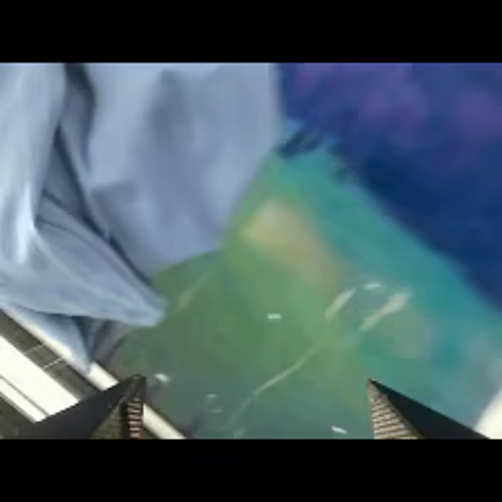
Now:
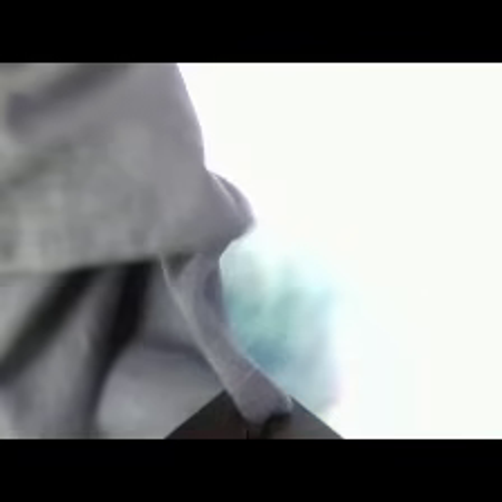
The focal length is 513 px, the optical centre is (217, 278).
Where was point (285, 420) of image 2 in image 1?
on the gripper
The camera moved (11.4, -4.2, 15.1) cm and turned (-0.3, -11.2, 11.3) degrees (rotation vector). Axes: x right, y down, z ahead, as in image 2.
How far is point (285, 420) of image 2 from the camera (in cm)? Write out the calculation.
Match in image 1: it moves with the camera, so can't triangulate
Depth by eye ≈ 12.4 cm
